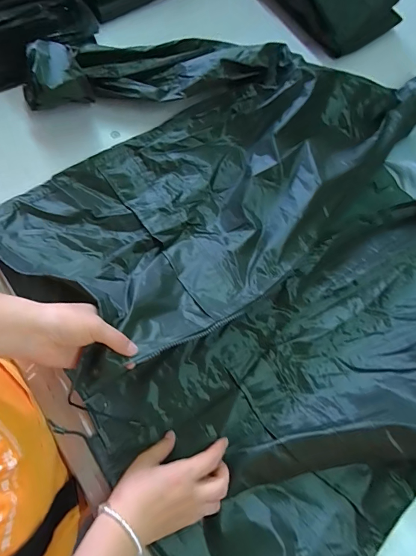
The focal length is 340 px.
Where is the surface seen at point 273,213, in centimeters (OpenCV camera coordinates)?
(9.5, -9.9, 51.3)

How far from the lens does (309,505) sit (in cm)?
45.7

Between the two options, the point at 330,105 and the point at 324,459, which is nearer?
the point at 324,459

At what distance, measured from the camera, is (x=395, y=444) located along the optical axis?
0.45m

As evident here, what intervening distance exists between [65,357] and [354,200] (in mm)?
502

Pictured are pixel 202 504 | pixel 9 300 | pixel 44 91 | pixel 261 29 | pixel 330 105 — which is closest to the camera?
pixel 9 300

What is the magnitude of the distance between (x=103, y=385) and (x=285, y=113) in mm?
474

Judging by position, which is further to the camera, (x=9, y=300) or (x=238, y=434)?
(x=238, y=434)

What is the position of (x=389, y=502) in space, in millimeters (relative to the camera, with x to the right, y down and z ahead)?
(222, 273, 476)

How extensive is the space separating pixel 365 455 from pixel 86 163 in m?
0.55

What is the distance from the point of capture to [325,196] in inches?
19.86

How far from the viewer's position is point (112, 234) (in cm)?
49.1

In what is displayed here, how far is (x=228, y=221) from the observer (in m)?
0.52

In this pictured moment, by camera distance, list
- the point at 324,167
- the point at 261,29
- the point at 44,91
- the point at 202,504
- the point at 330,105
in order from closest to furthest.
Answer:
the point at 202,504
the point at 44,91
the point at 324,167
the point at 330,105
the point at 261,29

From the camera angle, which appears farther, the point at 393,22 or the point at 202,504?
the point at 393,22

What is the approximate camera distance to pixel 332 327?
50.6 cm

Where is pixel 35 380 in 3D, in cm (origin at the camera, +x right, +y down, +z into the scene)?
(-22.2, 12.9, 43.7)

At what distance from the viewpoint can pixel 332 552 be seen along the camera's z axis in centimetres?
44.4

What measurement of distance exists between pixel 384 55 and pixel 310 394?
716 millimetres

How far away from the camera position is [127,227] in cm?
49.7

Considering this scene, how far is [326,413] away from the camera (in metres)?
0.47

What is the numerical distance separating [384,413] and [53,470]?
0.40 meters

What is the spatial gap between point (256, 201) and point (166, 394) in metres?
0.29
